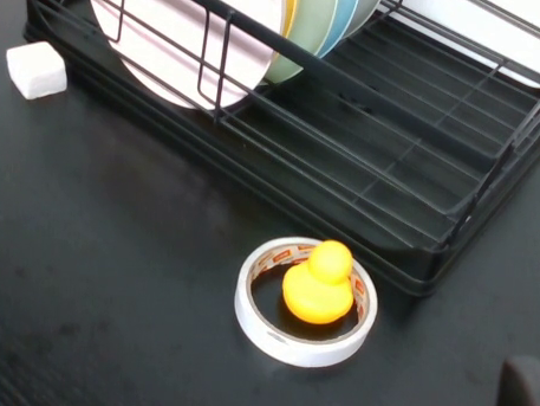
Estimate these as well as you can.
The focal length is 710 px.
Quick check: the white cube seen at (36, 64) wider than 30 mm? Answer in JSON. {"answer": true}
